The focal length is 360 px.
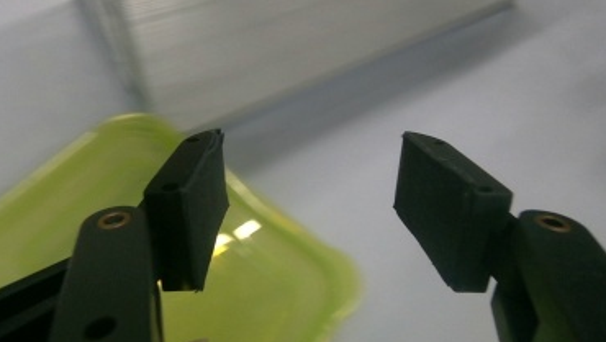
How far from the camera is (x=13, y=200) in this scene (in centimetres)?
19.5

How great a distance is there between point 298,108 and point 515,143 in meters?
0.185

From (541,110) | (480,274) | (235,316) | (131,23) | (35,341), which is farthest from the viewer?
(541,110)

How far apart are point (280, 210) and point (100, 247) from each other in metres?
0.164

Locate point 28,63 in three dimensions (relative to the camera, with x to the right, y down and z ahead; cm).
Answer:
(-18.9, -7.4, 23.4)

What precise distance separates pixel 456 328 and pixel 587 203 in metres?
0.165

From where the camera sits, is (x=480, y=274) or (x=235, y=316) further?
(x=235, y=316)

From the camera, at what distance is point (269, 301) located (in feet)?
0.659

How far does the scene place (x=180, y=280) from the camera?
8.3cm

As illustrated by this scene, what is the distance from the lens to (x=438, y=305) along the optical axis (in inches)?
8.77

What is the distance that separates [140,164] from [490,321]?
240mm

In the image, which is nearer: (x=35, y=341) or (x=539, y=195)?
(x=35, y=341)

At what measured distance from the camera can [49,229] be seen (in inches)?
7.59

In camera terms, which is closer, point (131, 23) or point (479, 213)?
point (479, 213)

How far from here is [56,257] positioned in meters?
0.187

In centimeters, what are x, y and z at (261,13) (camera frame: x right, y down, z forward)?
(-3.4, -12.8, 28.6)

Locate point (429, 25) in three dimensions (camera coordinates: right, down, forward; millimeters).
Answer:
(116, -133, 327)

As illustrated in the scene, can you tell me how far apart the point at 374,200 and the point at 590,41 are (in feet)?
1.142

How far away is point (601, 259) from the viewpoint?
0.215 ft

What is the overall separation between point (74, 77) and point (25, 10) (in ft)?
0.249

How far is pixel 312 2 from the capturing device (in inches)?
11.99

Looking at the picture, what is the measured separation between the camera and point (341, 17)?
0.998 feet

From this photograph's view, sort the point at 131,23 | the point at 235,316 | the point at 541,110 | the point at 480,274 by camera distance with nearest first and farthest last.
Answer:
the point at 480,274, the point at 235,316, the point at 131,23, the point at 541,110
